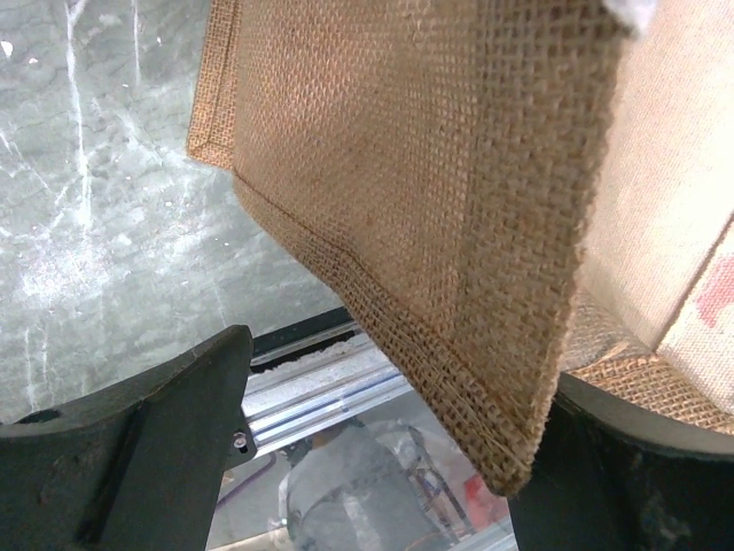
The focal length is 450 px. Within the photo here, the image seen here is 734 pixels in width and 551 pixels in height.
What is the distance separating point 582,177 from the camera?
0.206 ft

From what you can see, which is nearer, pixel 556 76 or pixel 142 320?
pixel 556 76

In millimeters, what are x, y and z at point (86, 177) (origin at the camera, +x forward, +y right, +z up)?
(248, -156, 56)

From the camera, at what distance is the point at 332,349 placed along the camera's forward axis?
379 millimetres

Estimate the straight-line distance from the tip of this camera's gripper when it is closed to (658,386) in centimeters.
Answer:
10.3

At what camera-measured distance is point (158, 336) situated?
309 mm

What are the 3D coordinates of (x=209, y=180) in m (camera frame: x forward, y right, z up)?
(0.277, -0.097, 0.060)

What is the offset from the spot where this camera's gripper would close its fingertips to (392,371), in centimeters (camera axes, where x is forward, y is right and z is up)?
(27.0, 2.4, -6.7)

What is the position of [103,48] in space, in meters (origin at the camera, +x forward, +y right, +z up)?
(0.225, -0.133, 0.117)

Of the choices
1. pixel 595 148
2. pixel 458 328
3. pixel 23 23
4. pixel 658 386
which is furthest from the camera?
pixel 23 23

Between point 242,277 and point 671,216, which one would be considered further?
point 242,277

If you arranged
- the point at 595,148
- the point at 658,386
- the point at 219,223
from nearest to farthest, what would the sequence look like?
the point at 595,148, the point at 658,386, the point at 219,223

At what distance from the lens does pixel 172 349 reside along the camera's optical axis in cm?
31.7

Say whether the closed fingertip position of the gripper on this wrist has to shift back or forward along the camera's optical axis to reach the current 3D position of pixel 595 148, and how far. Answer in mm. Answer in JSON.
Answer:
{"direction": "back", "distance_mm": 89}

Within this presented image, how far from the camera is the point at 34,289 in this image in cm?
26.3

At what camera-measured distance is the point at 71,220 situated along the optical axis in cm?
25.4

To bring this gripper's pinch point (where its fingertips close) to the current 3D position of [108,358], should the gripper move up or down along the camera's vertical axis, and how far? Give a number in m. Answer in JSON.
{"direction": "down", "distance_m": 0.035}

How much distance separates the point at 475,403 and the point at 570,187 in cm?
4.5

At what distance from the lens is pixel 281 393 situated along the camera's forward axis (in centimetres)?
37.7

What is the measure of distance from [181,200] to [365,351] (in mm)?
199

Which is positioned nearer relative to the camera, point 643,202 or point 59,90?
point 643,202

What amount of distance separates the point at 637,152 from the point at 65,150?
0.894 feet

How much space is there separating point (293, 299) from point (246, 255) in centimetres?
5.3

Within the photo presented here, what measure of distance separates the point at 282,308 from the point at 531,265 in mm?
284

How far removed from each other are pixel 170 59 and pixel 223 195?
8.1cm

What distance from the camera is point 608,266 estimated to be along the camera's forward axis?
17.6 cm

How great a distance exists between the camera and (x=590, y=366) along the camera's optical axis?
6.10 inches
